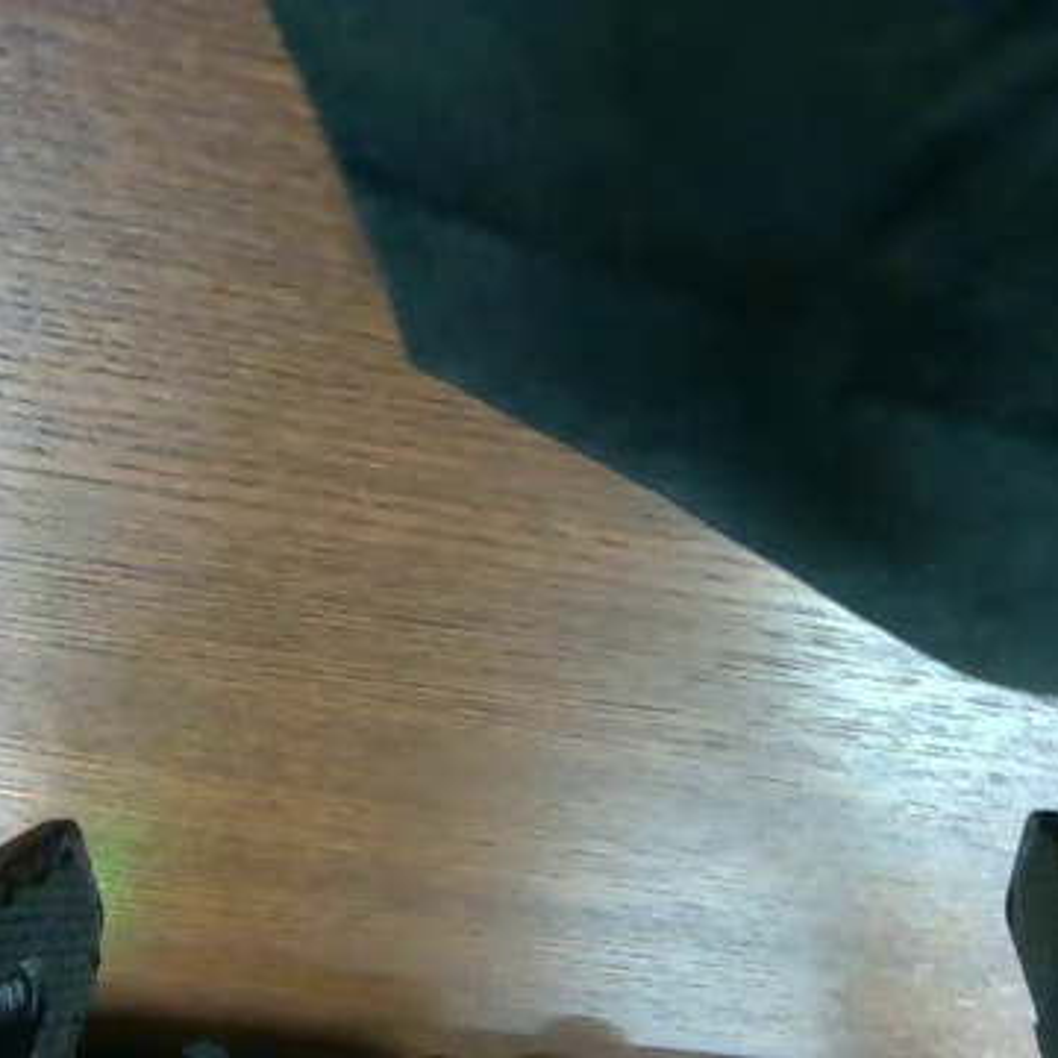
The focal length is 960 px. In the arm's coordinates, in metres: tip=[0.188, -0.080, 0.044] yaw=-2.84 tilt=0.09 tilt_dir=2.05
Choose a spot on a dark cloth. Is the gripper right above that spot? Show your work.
Dark cloth: at (991, 283)
Spot straight below the gripper: (552, 562)
Error right in the image ≈ 0.055 m
Error up in the image ≈ 0.044 m
Image right, in the arm's axes = (cos(yaw), sin(yaw)) = (cos(-2.84), sin(-2.84)) = (-0.955, -0.297)
Image up, in the arm's axes = (-sin(yaw), cos(yaw)) = (0.297, -0.955)
Move = error right · image right + error up · image up = 0.055 · (-0.955, -0.297) + 0.044 · (0.297, -0.955) = (-0.039, -0.058) m
Goal = tip + move = (0.188, -0.080) + (-0.039, -0.058) = (0.149, -0.138) m
Distance to move = √((-0.039)² + (-0.058)²) = 0.070 m
Lined up (within 0.02 m)? 0.070 ≥ 0.02, so no
